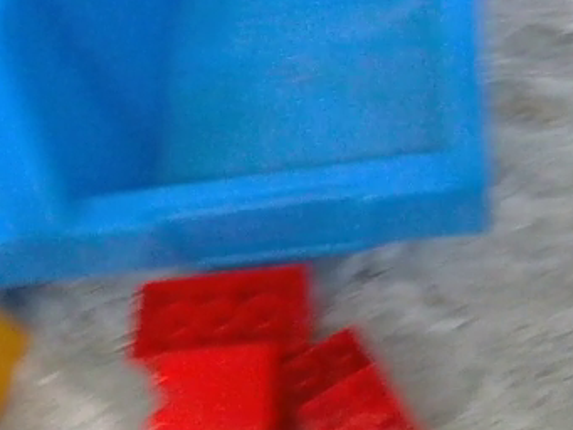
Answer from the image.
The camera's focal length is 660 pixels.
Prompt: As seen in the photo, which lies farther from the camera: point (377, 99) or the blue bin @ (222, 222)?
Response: Point (377, 99)

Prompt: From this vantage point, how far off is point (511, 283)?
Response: 238mm

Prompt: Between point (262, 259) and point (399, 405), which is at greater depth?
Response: Point (262, 259)

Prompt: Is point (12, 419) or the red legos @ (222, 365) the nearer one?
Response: The red legos @ (222, 365)

